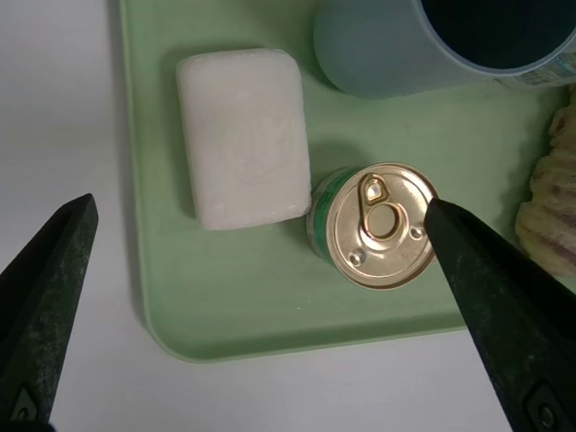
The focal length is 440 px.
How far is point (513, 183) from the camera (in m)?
0.274
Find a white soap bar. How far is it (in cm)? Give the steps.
Pixel: (239, 84)
Edges: (236, 50), (256, 225)
Span in the image = sqrt((256 - 236)^2 + (225 - 50)^2) = 176 px
Physical span: about 8.5 cm
Distance = focal length * physical span / span in the image = 440 * 8.5 / 176 = 21.2 cm
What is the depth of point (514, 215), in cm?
27.7
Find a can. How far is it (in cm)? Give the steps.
Pixel: (364, 221)
Edges: (367, 288), (373, 165)
Span in the image = sqrt((373 - 367)^2 + (288 - 165)^2) = 123 px
Physical span: about 6.3 cm
Distance = focal length * physical span / span in the image = 440 * 6.3 / 123 = 22.5 cm
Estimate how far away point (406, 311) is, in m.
0.274
